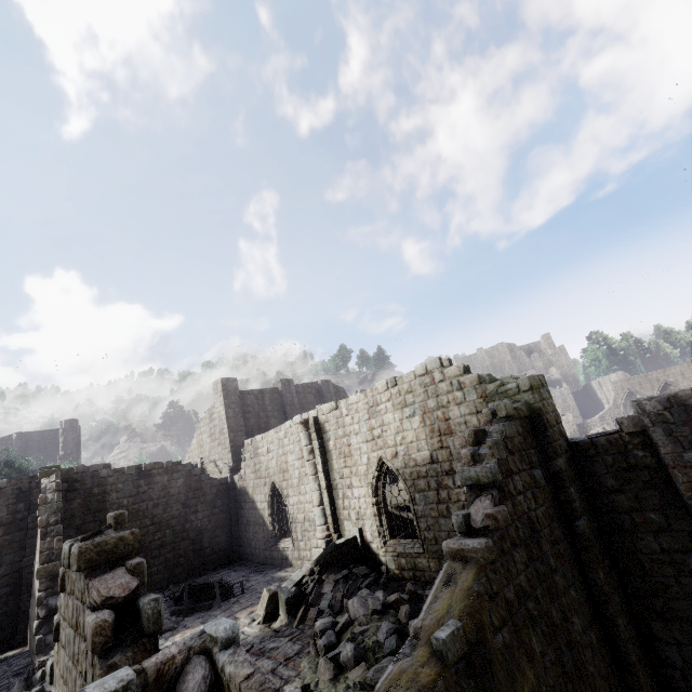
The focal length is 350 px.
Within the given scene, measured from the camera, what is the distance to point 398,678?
183 inches

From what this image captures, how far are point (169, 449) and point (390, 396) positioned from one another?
81.0m

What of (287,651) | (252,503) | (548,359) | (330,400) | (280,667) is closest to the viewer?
(280,667)

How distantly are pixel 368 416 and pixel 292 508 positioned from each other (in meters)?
7.39

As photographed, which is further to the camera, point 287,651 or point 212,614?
point 212,614

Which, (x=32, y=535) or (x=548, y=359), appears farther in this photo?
(x=548, y=359)

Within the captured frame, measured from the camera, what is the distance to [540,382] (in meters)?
9.98

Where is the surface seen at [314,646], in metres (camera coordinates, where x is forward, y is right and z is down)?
(8.32, -0.77, 7.22)

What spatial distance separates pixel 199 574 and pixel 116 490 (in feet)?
21.9

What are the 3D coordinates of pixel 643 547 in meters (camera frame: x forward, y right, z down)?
(8.57, 7.38, 4.99)

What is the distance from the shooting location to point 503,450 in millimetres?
7848

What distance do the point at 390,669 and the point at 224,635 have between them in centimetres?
272

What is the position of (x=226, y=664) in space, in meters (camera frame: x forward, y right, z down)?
(3.33, -1.15, 3.06)

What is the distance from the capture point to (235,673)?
127 inches

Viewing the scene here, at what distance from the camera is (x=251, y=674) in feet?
10.5

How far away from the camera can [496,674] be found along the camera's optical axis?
5.26m

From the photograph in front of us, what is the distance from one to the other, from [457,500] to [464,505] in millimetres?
243

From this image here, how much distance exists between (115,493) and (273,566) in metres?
9.39

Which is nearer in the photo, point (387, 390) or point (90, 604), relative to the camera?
point (90, 604)

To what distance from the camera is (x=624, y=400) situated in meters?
46.9

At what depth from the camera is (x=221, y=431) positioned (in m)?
24.4

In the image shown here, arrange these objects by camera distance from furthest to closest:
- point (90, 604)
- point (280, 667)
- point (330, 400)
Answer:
point (330, 400)
point (280, 667)
point (90, 604)

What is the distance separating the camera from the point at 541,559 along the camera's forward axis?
23.9ft
